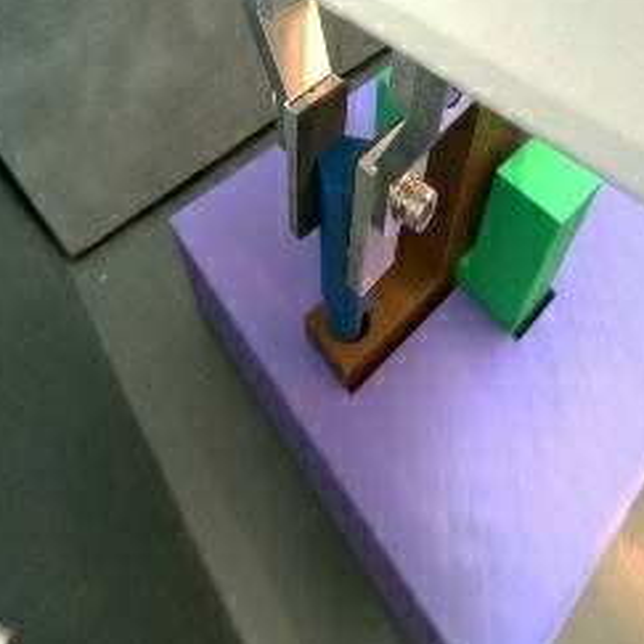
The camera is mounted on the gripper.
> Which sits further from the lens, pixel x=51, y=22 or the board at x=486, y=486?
Pixel x=51, y=22
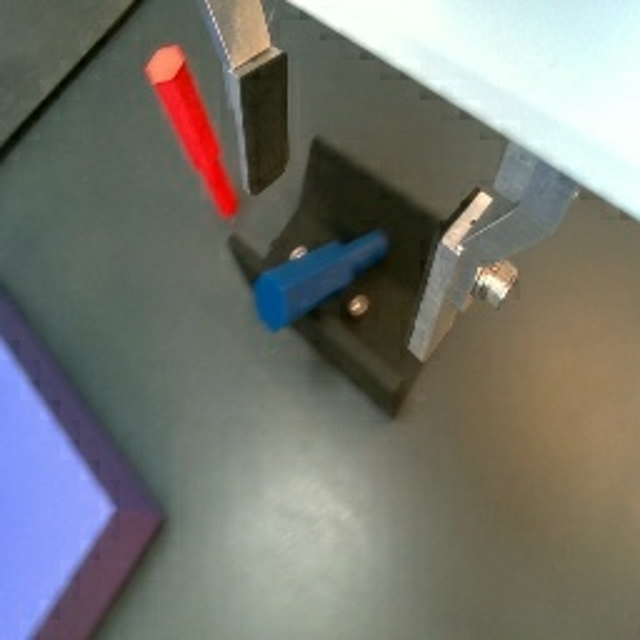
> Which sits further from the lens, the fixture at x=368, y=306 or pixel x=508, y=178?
The fixture at x=368, y=306
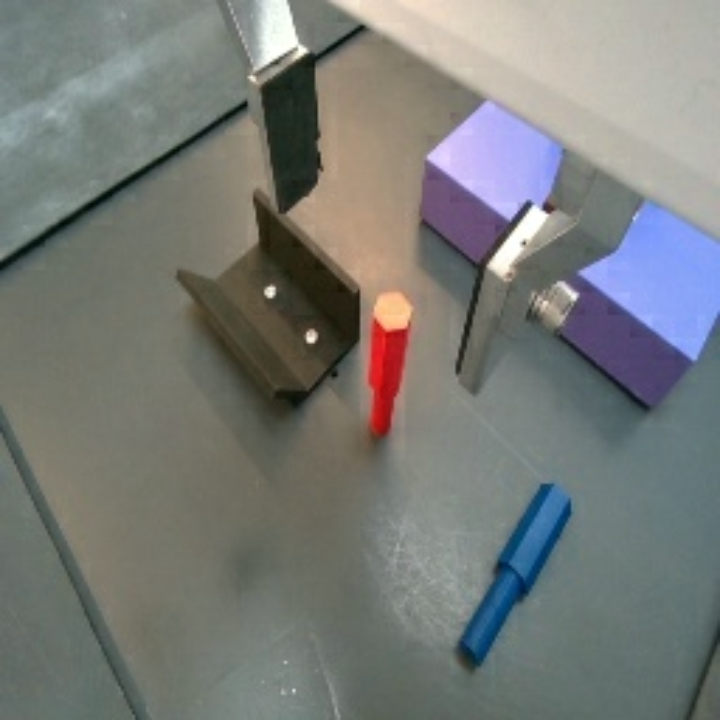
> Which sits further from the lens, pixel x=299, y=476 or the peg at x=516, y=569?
Pixel x=299, y=476
